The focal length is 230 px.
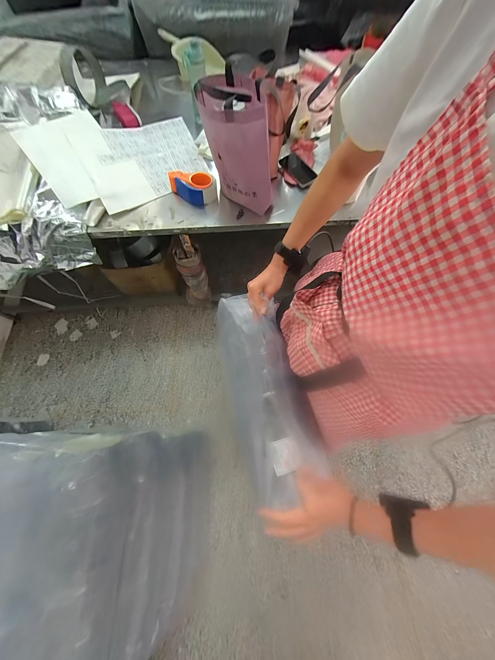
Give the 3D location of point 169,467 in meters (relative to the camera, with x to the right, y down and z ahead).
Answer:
(-0.266, 0.470, 0.790)

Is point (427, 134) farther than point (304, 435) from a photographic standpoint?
No

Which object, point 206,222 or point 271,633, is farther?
point 271,633

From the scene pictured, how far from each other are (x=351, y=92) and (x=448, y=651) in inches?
67.49

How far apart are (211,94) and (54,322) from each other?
1388 millimetres

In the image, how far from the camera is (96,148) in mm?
849

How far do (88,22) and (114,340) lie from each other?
153.9 centimetres

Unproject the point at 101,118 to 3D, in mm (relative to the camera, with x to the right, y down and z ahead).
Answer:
(-671, -970, 1058)

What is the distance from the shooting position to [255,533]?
1.02 m

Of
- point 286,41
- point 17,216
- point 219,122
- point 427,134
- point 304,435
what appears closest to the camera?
point 427,134

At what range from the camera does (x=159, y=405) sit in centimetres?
120.4

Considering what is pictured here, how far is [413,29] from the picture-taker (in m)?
0.17

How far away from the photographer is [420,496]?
1.04 m

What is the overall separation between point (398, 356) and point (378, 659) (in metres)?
1.43

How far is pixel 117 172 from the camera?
0.88m

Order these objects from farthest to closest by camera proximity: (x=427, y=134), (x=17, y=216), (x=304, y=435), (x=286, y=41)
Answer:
(x=286, y=41) > (x=17, y=216) > (x=304, y=435) > (x=427, y=134)

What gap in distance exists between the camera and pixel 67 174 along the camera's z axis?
79.4cm

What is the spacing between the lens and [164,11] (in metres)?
1.03

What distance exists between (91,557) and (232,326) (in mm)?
589

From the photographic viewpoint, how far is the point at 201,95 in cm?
57.4

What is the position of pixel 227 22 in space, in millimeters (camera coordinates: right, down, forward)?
(-89, -1395, 1046)

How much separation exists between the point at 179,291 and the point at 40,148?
74.9cm

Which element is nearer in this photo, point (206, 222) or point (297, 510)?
point (297, 510)
